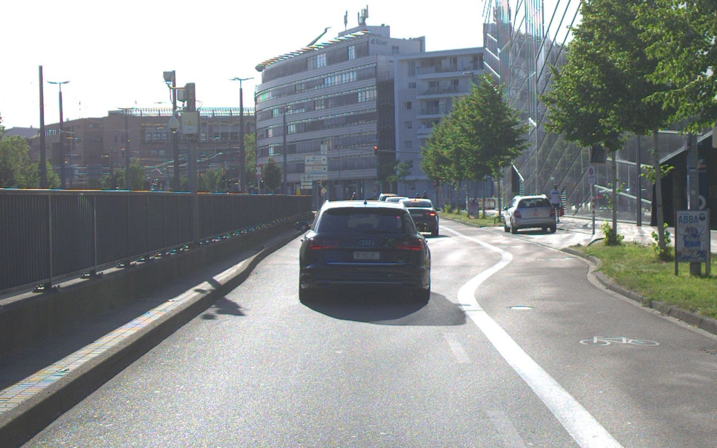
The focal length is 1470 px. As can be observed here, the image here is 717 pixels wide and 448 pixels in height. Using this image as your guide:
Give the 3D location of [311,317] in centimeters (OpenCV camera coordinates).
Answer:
(-58, 115, 1821)

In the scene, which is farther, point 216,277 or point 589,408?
point 216,277

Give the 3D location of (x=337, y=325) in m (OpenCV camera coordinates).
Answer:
(-0.24, 1.17, 17.11)

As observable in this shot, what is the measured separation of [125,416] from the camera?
33.1ft

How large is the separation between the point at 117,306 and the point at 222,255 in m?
11.3

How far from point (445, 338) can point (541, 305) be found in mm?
4708

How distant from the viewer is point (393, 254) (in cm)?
1940

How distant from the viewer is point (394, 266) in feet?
63.8

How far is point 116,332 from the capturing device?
14.5m

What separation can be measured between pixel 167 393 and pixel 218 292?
9212 mm

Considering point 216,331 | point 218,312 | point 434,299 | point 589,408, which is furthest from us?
point 434,299

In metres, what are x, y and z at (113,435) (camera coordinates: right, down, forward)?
(-1.56, 1.33, 9.38)

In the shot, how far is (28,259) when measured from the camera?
13434mm

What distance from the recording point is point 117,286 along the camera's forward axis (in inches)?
665

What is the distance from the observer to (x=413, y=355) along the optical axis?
46.2 ft

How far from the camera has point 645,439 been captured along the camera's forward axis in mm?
9477

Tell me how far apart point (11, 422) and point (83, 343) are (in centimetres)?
470

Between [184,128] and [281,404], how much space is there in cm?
1696

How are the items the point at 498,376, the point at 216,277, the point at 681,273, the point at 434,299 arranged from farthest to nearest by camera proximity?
the point at 681,273 → the point at 216,277 → the point at 434,299 → the point at 498,376

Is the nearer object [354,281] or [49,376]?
[49,376]

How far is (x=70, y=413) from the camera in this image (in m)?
10.1

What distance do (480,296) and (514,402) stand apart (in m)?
11.1
